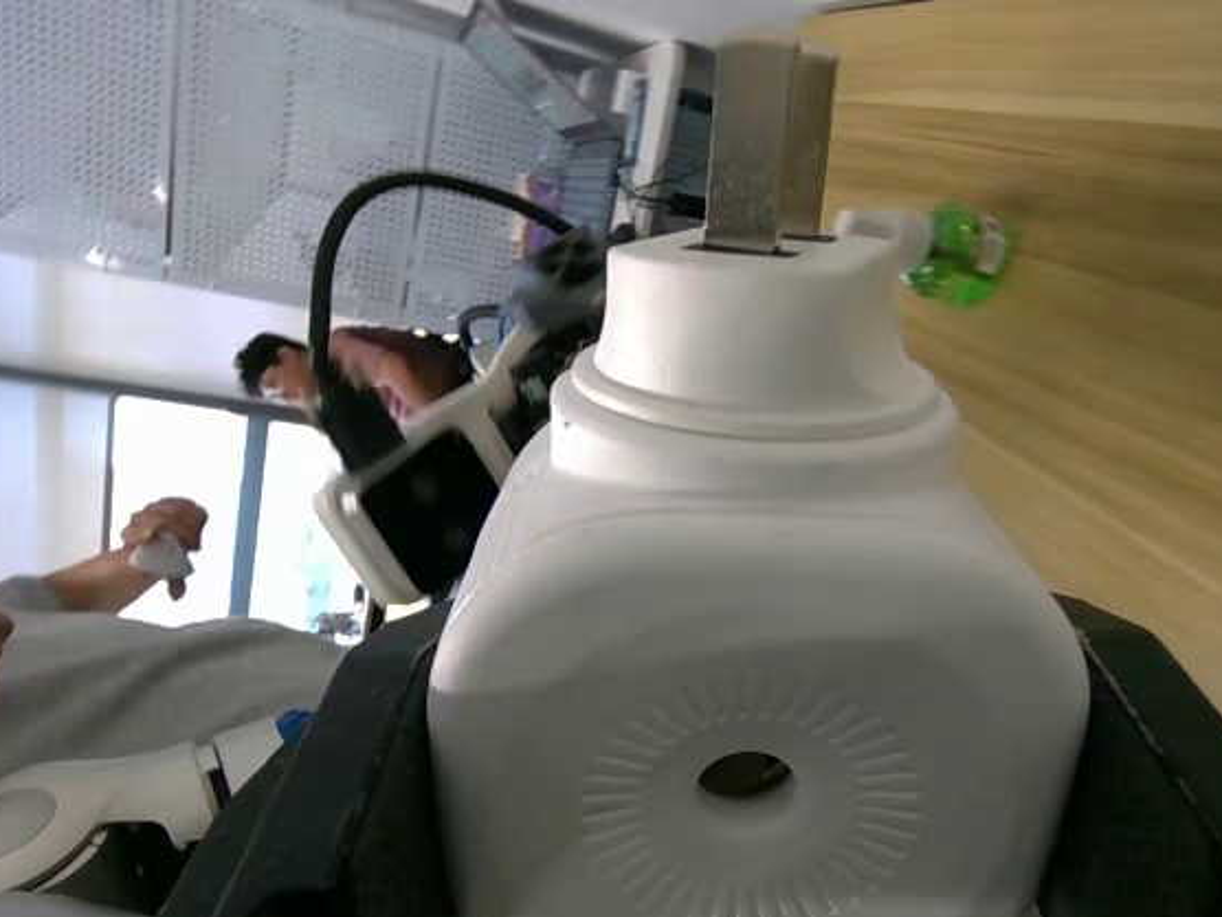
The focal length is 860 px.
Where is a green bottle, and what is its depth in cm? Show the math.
Position in the image: (968, 258)
Edge pixels: (933, 244), (999, 275)
Apparent size = √((999 - 933)² + (275 - 244)²) = 73 px
Actual size ≈ 3.5 cm
Depth = focal length · actual size / apparent size = 860 · 3.5 / 73 = 41.2 cm
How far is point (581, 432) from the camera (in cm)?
7.3
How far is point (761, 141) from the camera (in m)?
0.072
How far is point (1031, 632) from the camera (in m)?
0.067
